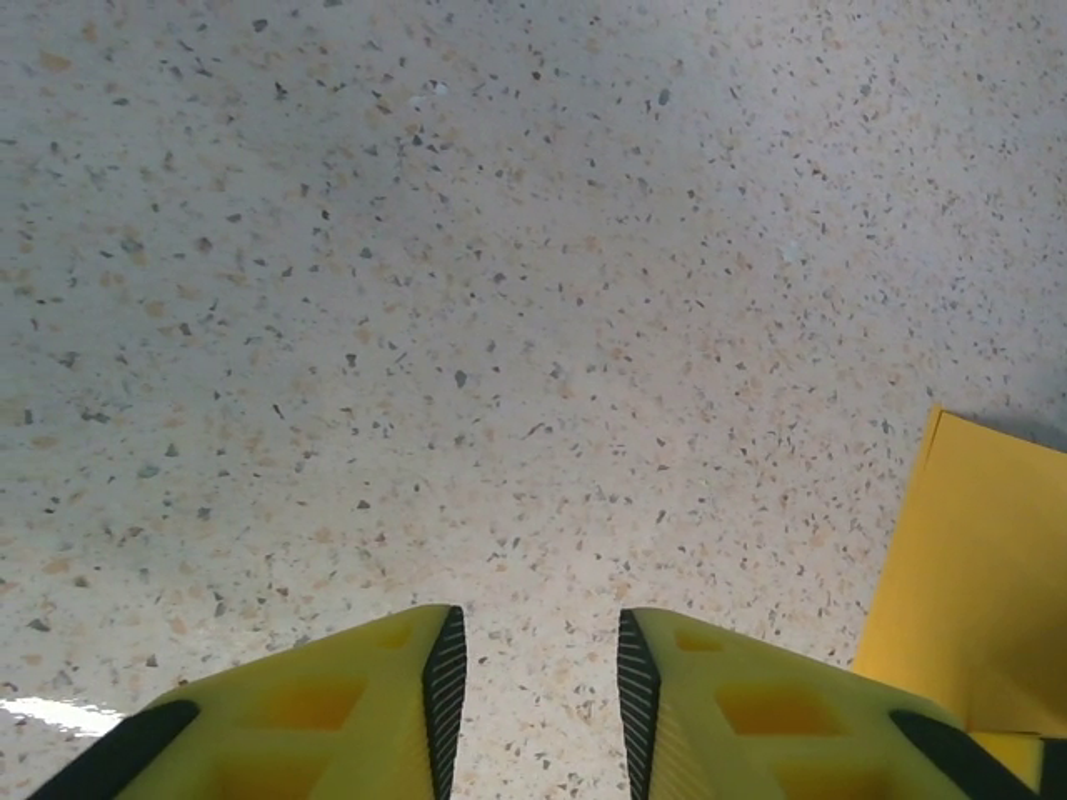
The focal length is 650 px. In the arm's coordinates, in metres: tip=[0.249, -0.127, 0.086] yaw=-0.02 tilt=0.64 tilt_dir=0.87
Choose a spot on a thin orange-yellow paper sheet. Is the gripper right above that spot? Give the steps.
Thin orange-yellow paper sheet: pixel (964, 632)
Spot straight below the gripper: (414, 536)
Error right in the image ≈ 0.209 m
Error up in the image ≈ -0.053 m
Image right, in the arm's axes = (cos(yaw), sin(yaw)) = (cos(-0.02), sin(-0.02)) = (1.000, -0.020)
Image up, in the arm's axes = (-sin(yaw), cos(yaw)) = (0.020, 1.000)
Move = error right × image right + error up × image up = 0.209 × (1.000, -0.020) + (-0.053) × (0.020, 1.000) = (0.208, -0.057) m
New position = tip + move = (0.249, -0.127) + (0.208, -0.057) = (0.457, -0.184) m
Distance to move = √(0.208² + (-0.057)²) = 0.216 m
Lined up (within 0.02 m)? 0.216 ≥ 0.02, so no
